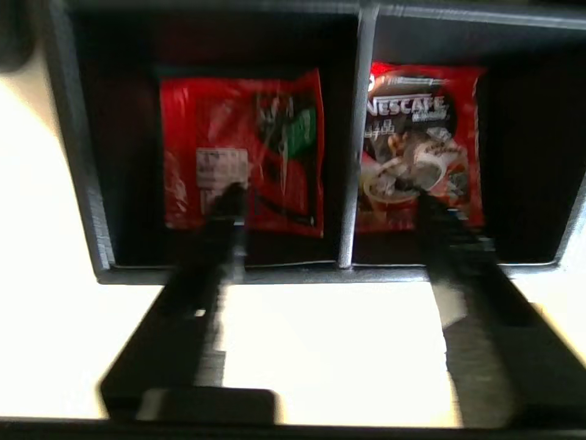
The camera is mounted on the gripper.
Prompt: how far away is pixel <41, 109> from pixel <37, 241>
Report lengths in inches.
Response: About 2.5 inches

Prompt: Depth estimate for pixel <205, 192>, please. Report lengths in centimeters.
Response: About 16.7 centimeters

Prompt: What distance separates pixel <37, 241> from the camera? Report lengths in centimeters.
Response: About 18.6 centimeters

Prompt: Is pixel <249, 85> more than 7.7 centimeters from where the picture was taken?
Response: Yes

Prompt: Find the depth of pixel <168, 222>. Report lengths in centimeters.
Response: About 16.5 centimeters

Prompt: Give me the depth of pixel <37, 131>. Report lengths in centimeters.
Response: About 16.4 centimeters

